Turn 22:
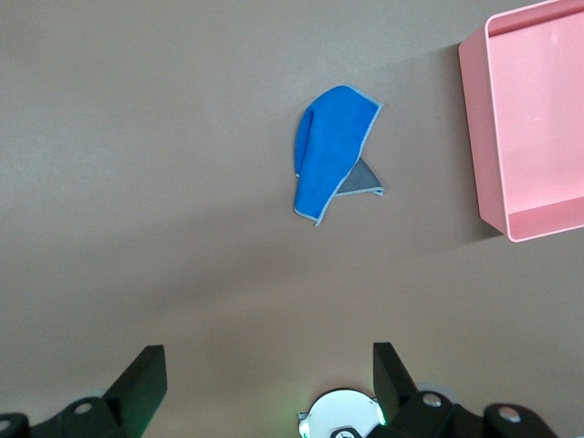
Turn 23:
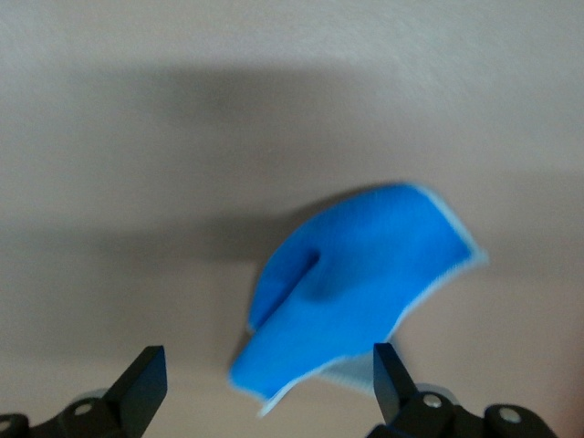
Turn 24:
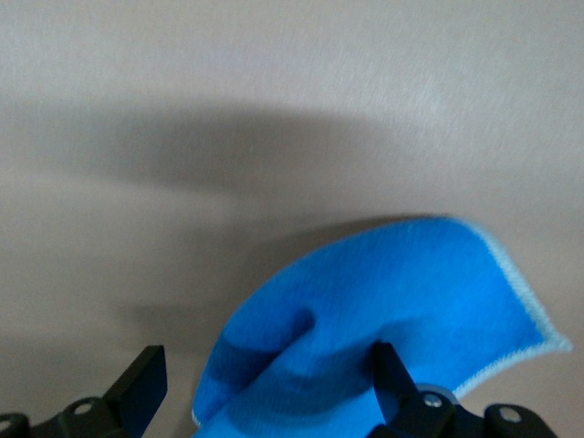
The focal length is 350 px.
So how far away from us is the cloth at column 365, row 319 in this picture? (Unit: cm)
Approx. 13.5 cm.
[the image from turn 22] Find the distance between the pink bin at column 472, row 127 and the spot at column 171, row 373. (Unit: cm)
Approx. 71.8 cm.
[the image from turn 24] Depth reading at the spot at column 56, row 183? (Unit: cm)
Approx. 15.9 cm.
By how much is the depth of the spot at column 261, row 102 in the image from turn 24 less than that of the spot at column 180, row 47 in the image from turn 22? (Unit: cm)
41.6 cm.
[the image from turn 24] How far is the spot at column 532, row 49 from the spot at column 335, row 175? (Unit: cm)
Approx. 8.7 cm.
